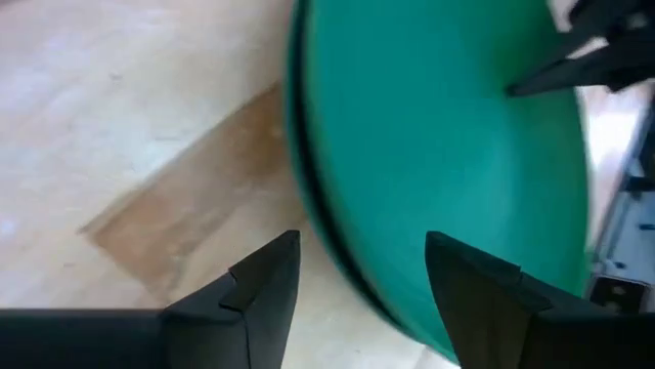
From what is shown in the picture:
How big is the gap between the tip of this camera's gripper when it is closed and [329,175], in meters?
0.037

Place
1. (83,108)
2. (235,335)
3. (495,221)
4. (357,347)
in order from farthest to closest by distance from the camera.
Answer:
(495,221), (357,347), (83,108), (235,335)

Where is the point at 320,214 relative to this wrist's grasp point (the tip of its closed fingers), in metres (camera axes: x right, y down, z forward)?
(-0.014, -0.008, 0.031)

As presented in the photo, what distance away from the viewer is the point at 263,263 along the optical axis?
0.078m

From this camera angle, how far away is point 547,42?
0.231 m

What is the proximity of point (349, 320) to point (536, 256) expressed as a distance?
0.136m

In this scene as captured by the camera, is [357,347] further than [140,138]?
Yes

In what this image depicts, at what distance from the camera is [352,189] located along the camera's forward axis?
0.161 meters

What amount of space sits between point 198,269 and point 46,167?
2.54 inches

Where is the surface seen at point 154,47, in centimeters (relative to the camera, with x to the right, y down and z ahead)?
(-7.2, -5.7, 13.4)

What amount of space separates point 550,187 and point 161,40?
257 mm

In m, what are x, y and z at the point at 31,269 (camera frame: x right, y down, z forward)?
(-0.101, 0.027, 0.110)

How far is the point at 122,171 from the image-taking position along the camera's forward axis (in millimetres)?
126

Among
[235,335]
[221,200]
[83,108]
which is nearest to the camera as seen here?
[235,335]

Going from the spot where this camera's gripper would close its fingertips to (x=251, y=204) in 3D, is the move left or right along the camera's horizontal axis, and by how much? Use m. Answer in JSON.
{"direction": "left", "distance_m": 0.047}

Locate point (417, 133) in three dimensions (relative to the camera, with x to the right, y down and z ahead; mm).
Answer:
(50, -32, 194)

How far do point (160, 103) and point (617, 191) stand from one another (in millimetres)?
519

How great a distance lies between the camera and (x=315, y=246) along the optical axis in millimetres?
171

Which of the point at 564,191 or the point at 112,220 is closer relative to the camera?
the point at 112,220

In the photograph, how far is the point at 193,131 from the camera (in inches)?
5.53

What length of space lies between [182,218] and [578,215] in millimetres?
255

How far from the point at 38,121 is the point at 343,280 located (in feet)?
0.479

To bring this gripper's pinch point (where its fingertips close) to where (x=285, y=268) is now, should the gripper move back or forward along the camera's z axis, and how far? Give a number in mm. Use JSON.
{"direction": "back", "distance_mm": 28}

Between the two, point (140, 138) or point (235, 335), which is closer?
point (235, 335)

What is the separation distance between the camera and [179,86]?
13.8 cm

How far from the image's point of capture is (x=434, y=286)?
0.093 m

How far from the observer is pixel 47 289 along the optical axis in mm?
112
